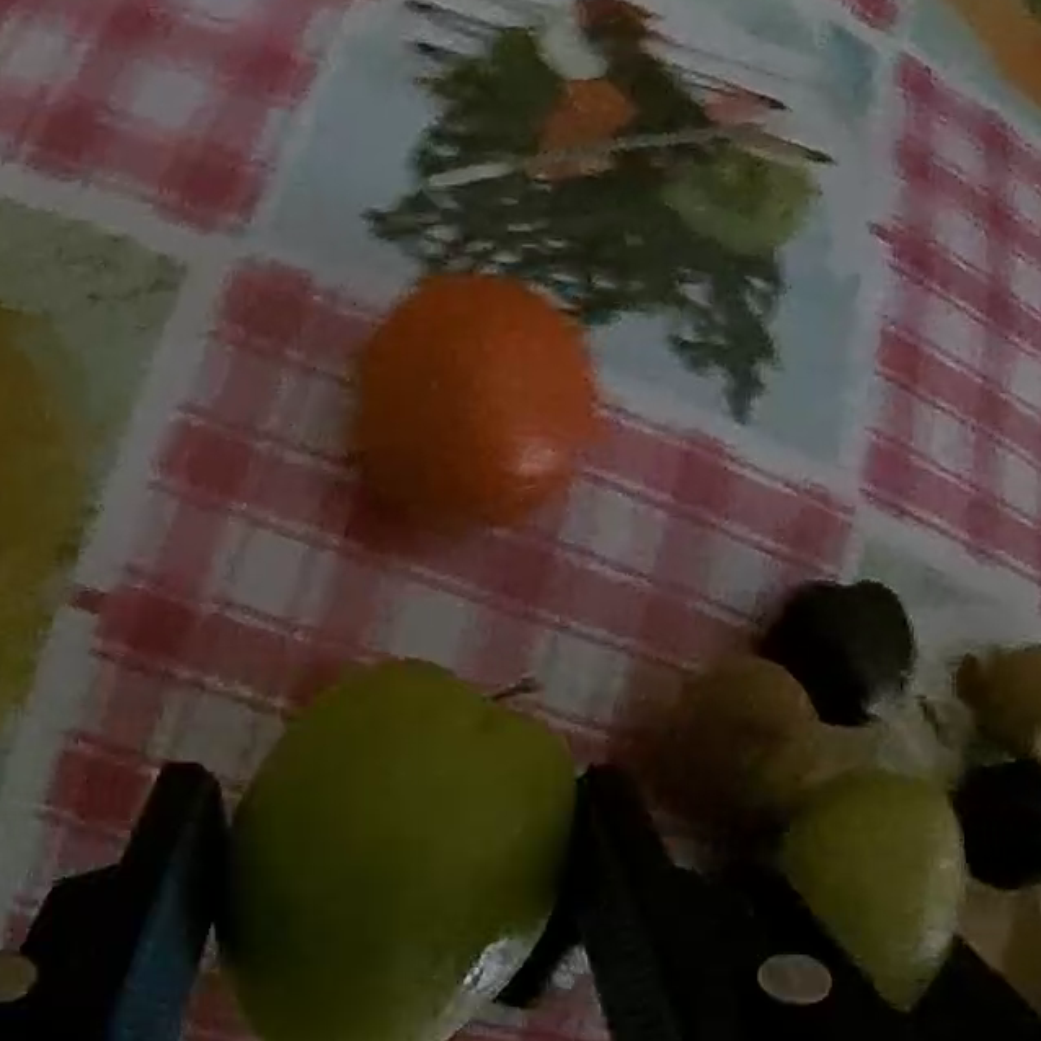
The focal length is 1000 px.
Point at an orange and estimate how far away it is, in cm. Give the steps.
Location: (478, 402)
Edge pixels: (474, 276), (474, 526)
Apparent size = 526 - 276 = 250 px
Physical size ≈ 3.6 cm
Distance from the camera = focal length * physical size / apparent size = 1000 * 3.6 / 250 = 14.4 cm
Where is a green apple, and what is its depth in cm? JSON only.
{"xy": [397, 837], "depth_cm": 10.4}
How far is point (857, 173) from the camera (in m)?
0.20
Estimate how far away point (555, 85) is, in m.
0.18
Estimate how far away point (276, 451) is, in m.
0.16
